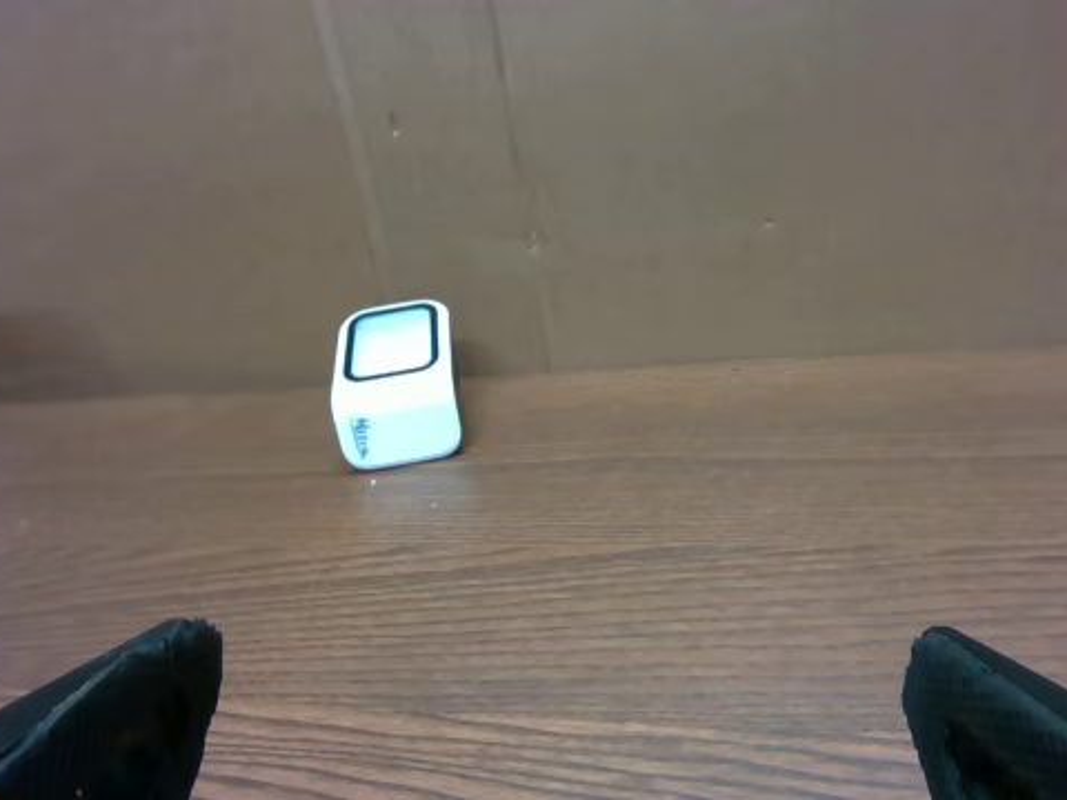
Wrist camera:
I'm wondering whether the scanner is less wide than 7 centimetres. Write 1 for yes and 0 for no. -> 0
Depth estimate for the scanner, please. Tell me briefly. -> Roughly 53.4 centimetres.
